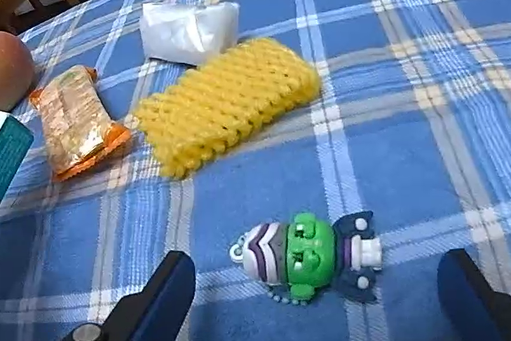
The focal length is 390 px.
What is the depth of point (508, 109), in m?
0.155
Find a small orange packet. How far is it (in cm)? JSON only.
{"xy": [81, 134], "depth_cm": 17.5}
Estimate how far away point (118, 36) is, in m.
0.266
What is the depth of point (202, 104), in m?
0.173
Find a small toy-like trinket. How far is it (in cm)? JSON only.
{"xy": [303, 255], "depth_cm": 11.4}
